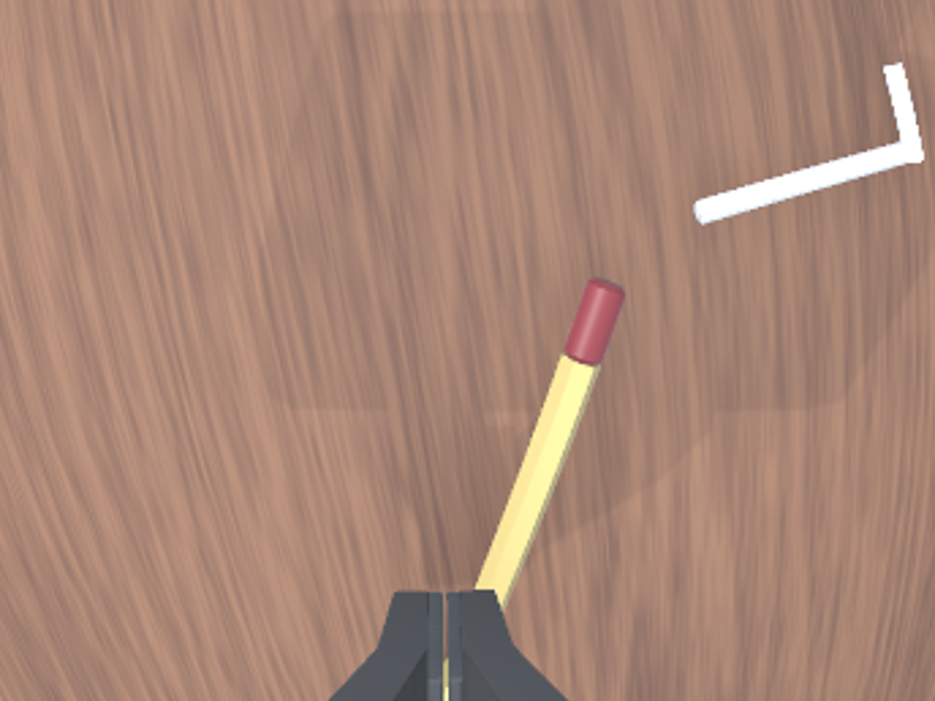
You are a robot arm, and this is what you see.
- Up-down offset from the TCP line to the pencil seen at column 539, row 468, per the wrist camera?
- Up 3.0 centimeters
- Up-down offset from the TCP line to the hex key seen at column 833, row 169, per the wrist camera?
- Up 8.7 centimeters
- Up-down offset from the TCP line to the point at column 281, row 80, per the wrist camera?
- Up 10.0 centimeters
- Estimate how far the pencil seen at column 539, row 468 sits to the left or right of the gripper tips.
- Right 1.7 centimeters
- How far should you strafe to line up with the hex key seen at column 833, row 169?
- Right 7.1 centimeters
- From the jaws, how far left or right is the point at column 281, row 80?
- Left 3.0 centimeters
